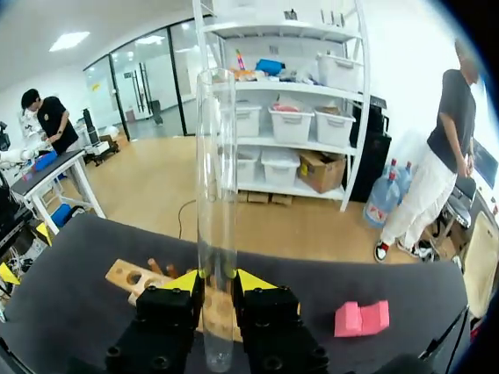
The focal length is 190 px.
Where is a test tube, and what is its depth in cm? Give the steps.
Position in the image: (215, 133)
Edges: (197, 220), (235, 220)
Apparent span = 235 - 197 = 38 px
Physical span ≈ 1.9 cm
Distance = focal length * physical span / apparent span = 190 * 1.9 / 38 = 9.5 cm
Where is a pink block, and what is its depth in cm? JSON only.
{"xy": [349, 316], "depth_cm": 17.0}
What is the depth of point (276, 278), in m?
0.275
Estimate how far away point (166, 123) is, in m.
3.443
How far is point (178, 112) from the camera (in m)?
3.227
